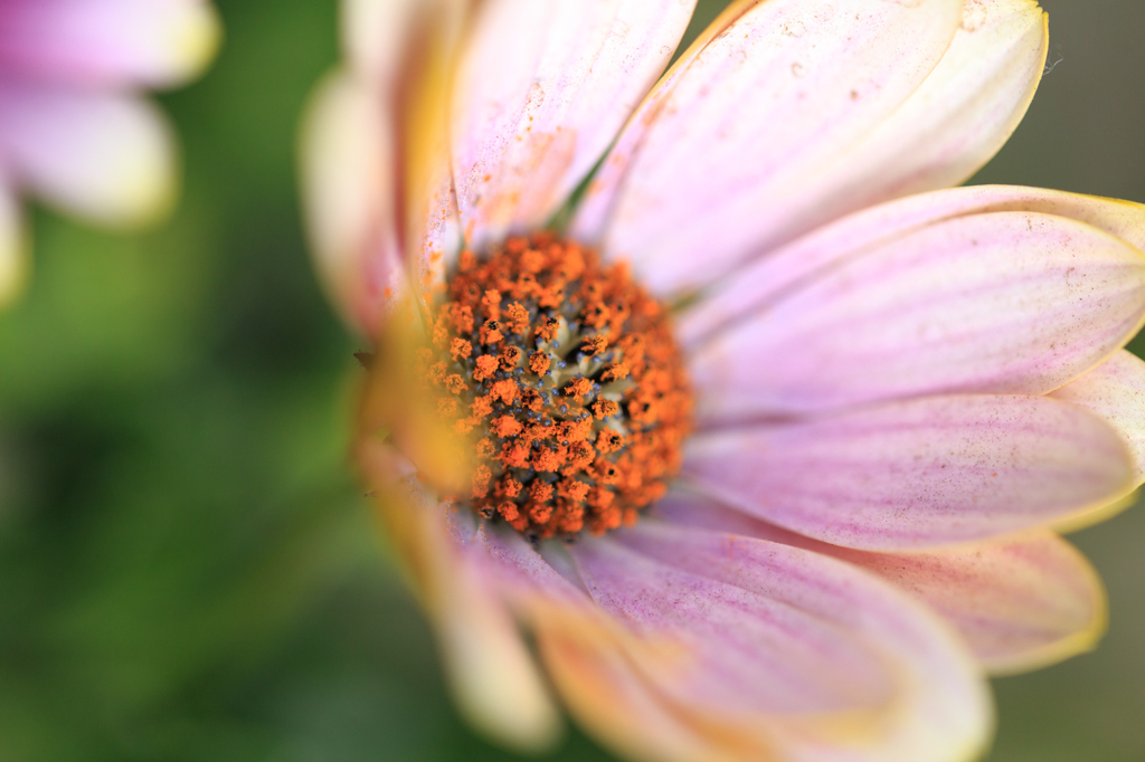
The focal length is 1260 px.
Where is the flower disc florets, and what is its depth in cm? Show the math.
Location: (558, 388)
Edge pixels: (505, 244), (613, 527)
Span in the image = sqrt((613 - 505)**2 + (527 - 244)**2) = 303 px
Actual span ~ 1.3 cm
Depth = focal length * actual span / span in the image = 1260 * 1.3 / 303 = 5.4 cm
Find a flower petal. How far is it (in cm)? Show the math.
Location: (964, 584)
Edge pixels: (659, 506), (1105, 622)
Span in the image = sqrt((1105 - 659)**2 + (622 - 506)**2) = 461 px
Actual span ~ 1.8 cm
Depth = focal length * actual span / span in the image = 1260 * 1.8 / 461 = 4.9 cm
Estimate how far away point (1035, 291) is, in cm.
5.3
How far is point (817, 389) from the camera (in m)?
0.060
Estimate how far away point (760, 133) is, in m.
0.056
